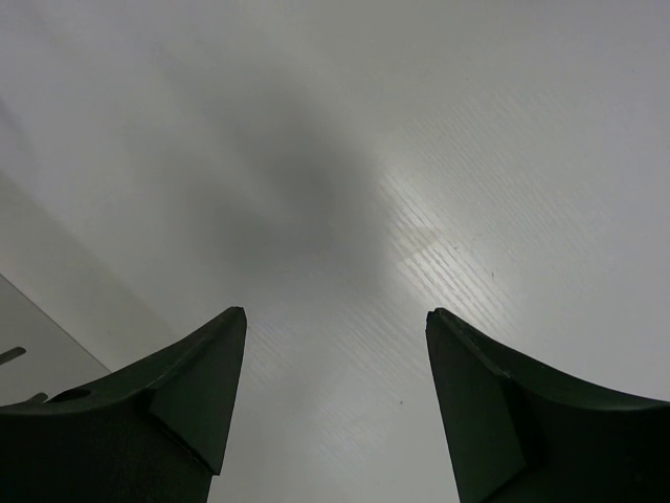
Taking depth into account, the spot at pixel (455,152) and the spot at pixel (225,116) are 147mm apart.
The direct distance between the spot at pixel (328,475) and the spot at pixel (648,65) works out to 343mm.
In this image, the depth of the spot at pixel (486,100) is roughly 254mm.
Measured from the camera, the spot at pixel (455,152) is 259mm away.
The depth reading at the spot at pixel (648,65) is 249mm.
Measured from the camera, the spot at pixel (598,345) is 278mm away.
